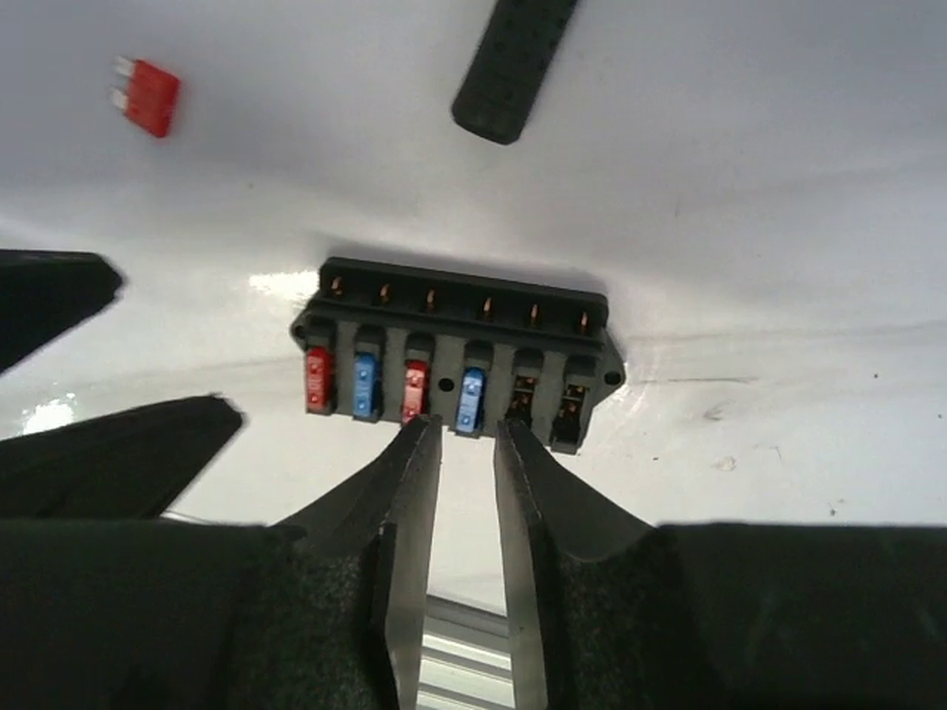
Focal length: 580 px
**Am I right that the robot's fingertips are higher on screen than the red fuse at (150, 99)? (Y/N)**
N.

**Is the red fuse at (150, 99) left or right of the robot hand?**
Left.

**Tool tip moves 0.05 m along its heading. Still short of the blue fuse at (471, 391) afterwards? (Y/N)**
N.

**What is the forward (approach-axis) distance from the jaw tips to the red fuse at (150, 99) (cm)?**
8.9 cm.

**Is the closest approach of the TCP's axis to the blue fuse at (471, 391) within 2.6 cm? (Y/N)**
Y.

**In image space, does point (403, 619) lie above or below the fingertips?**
Below.

